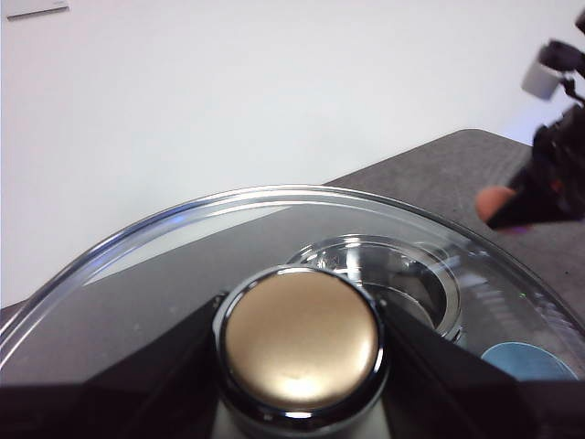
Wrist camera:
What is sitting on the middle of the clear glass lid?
A round knob
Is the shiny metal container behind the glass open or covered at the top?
Open
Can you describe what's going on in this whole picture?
A clear glass lid with a dark, metal-topped knob fills the foreground, and a shiny round metal container and a blue round object can be seen through it. They are on a dark grey surface with a pale wall behind. At the right edge, a blurry dark mechanical part is near something orange.
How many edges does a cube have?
Twelve
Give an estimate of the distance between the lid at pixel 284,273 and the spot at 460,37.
110.4 centimeters
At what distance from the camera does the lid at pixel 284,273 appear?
11.2 centimeters
